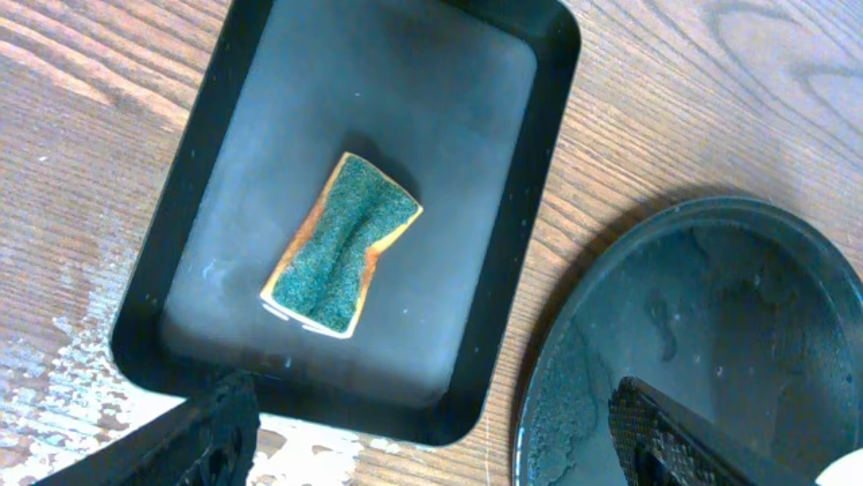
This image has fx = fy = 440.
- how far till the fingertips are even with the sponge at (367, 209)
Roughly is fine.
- Looks like 0.15 metres.
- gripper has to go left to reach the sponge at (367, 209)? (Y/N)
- Y
